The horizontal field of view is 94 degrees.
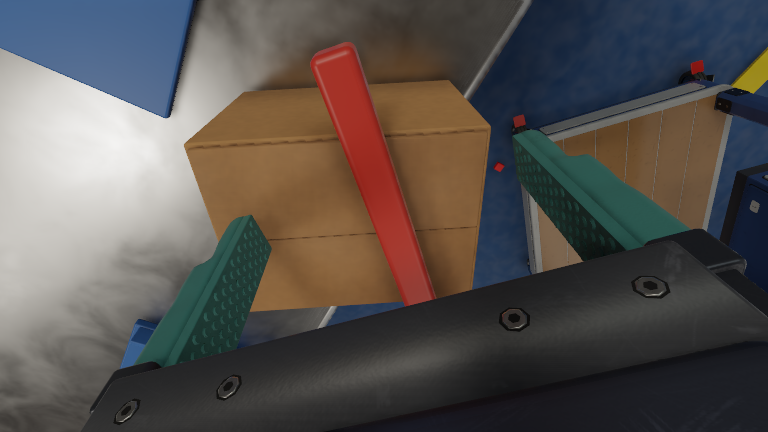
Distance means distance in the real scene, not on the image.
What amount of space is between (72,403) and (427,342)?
51.2cm

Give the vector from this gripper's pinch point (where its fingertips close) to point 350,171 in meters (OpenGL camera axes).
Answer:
(-0.014, 0.011, -0.005)

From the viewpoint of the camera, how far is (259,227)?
15.8 cm

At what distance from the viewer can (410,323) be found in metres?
0.063

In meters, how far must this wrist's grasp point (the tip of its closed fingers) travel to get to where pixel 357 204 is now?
0.018

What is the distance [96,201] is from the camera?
26.2cm

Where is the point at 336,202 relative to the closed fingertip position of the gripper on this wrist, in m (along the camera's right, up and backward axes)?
(-0.021, -0.002, -0.013)

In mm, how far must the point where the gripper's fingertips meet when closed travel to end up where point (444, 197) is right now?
32

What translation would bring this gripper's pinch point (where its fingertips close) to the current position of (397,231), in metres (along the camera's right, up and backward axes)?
(0.006, -0.015, -0.003)

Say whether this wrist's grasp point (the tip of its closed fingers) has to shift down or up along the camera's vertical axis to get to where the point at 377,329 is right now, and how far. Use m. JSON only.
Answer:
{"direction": "down", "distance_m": 0.029}

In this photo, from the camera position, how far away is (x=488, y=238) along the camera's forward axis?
1.363 metres

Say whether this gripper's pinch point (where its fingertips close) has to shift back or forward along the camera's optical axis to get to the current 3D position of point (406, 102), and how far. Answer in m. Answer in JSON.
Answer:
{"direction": "forward", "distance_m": 0.035}

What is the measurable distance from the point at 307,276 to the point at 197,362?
0.117 metres

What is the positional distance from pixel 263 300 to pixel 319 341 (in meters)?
0.142

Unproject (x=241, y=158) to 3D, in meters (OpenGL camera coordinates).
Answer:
(-0.060, 0.024, -0.152)

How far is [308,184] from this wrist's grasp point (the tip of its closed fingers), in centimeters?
3.4

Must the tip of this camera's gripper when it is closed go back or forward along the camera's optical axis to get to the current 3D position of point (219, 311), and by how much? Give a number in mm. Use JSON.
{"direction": "back", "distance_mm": 38}

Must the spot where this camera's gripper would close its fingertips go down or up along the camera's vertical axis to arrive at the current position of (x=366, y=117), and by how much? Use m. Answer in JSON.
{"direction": "up", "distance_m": 0.027}

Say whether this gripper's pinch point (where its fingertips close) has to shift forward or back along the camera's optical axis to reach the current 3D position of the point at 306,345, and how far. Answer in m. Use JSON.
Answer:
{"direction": "back", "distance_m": 0.086}

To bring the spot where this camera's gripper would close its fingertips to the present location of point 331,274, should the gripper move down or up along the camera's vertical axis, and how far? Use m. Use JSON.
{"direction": "down", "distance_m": 0.039}
